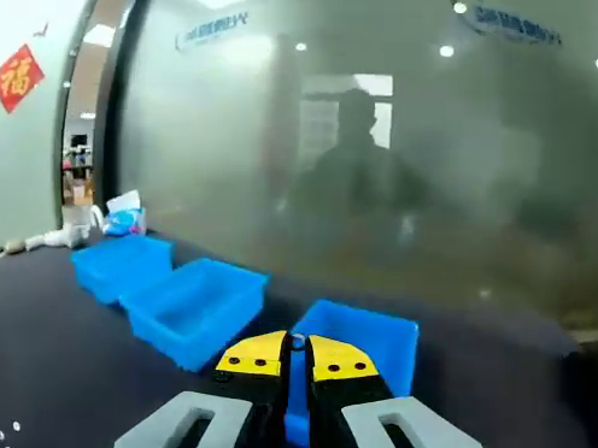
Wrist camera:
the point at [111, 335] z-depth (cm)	23
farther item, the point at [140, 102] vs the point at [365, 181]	point at [140, 102]
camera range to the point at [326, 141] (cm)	41
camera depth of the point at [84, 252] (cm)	32
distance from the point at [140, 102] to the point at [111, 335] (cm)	66
